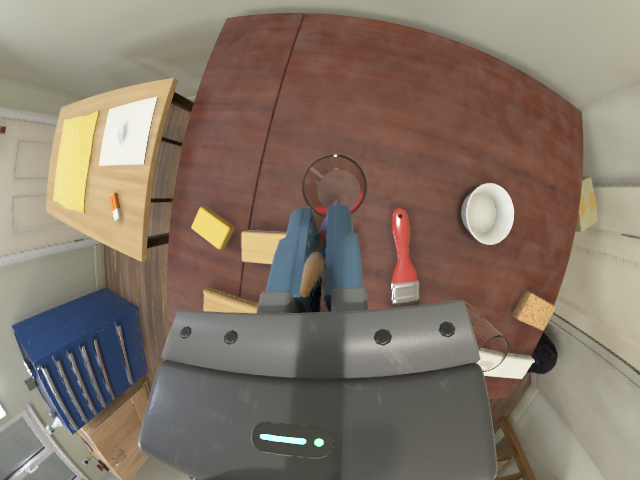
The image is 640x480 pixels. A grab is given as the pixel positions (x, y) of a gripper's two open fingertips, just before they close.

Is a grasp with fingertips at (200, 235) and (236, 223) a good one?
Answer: Yes

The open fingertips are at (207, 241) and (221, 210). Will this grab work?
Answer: Yes

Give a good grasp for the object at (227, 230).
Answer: [[204, 241], [221, 207]]

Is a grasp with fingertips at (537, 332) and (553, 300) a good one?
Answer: No

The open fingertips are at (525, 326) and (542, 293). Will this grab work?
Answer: Yes

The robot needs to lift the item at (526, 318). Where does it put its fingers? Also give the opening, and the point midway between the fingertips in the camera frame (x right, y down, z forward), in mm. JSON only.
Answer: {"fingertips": [[524, 325], [540, 292]], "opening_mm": 81, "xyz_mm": [472, 153, 382]}

